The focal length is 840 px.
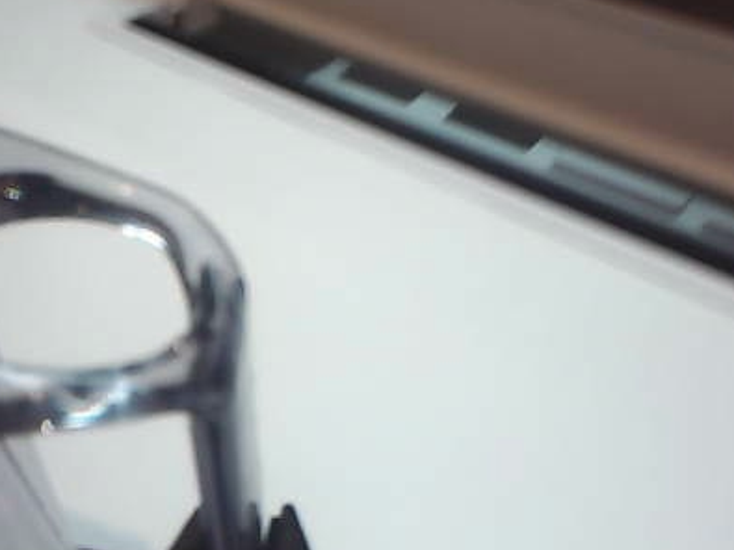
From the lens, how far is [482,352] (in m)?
0.28

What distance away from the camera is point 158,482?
23.7cm

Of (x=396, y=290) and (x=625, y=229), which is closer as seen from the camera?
(x=396, y=290)

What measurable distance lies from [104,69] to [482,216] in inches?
8.33

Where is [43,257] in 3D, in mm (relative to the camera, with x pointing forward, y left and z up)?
(306, 119, 6)

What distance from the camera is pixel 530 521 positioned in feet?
0.78

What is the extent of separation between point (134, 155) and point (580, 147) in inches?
7.96

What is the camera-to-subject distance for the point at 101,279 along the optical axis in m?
0.30

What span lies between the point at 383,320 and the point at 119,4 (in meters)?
0.30

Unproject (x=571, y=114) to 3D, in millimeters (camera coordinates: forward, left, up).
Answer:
(414, -100, 79)

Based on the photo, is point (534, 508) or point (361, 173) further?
point (361, 173)

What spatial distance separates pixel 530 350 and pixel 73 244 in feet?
0.56

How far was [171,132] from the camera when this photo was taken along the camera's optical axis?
37.8 centimetres

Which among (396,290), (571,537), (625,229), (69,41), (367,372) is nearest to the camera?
(571,537)

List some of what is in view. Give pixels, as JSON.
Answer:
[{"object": "water cup", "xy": [39, 327]}]

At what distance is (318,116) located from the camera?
0.40 m

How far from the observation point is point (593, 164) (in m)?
0.38

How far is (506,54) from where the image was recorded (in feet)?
1.39
